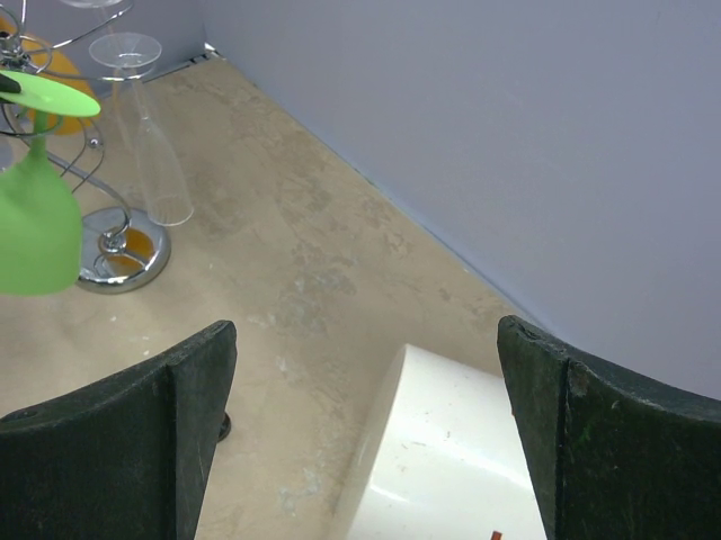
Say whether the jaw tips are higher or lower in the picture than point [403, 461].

higher

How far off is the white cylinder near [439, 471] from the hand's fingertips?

9.9 in

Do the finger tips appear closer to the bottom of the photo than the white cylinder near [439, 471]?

no

